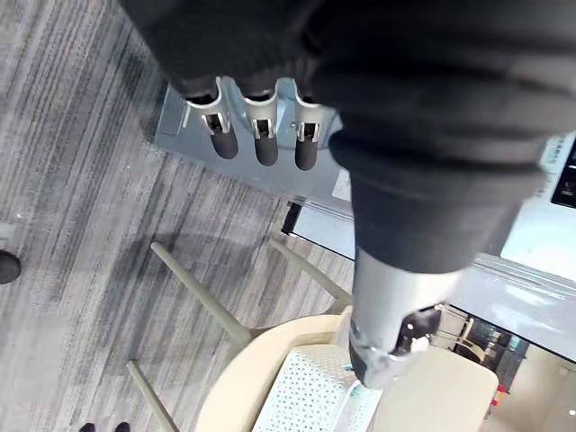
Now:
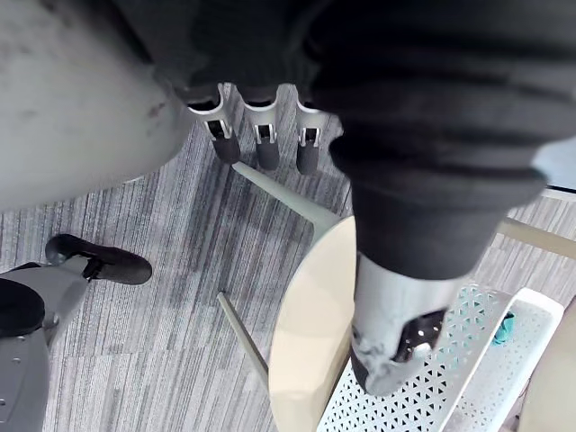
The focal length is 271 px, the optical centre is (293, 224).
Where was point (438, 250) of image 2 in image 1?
on the gripper
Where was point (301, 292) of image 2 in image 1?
[220, 398]
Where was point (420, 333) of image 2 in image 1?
on the gripper
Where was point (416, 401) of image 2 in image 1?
out of view
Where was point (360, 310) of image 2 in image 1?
on the gripper
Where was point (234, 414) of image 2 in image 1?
out of view
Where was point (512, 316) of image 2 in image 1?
hidden
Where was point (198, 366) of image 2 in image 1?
out of view
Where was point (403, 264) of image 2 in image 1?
on the gripper
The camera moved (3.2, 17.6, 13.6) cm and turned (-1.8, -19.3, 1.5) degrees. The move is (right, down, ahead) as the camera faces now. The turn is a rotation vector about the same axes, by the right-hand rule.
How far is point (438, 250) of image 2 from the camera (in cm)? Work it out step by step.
In image 1: it moves with the camera, so can't triangulate
Depth ≈ 5.9 cm
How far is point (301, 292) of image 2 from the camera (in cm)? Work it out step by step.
In image 1: (220, 398)
Lens distortion: small
Without the rotation = (220, 398) rotated by (1.8, 19.3, -1.5) degrees = (318, 382)
Shift in y = 382 - 292 = 90 px
Pixels from centre = 382 - 224 = 158 px
Depth = (focal length × move down - pixels from centre × move ahead) / shift = (271 × 17.6 - 158 × 13.6) / 90 = (4769.6 - 2148.8) / 90 = 2620.8 / 90 = 29.1 cm
